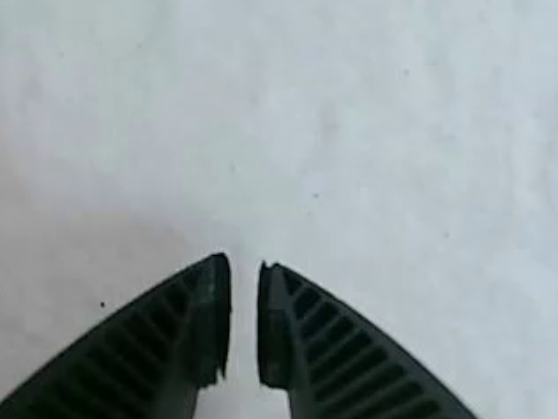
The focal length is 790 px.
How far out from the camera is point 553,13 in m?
0.16

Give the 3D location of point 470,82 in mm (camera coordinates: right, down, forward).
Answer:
(39, -26, 162)

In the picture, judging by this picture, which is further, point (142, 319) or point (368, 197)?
point (368, 197)

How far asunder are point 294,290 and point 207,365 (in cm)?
1.8

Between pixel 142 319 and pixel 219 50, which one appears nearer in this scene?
pixel 142 319

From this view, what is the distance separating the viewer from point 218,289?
0.433 feet

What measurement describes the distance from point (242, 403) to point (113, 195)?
0.05m

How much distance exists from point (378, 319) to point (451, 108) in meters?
0.04

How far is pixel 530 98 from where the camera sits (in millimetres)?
161

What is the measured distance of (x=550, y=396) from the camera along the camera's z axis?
0.16 m

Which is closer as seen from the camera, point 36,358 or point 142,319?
point 142,319

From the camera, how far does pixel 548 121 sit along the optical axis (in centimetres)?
16.1

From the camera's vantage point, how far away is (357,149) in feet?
0.53

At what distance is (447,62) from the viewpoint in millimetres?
162

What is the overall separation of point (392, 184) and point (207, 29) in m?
0.05

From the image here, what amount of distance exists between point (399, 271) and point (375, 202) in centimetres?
1.5

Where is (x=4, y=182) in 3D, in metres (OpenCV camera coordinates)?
(-0.055, -0.005, 0.160)

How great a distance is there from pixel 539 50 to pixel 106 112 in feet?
0.29

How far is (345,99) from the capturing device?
162 mm

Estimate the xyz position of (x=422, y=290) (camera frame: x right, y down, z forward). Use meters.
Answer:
(0.029, 0.016, 0.158)

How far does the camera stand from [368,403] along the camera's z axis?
10.3cm
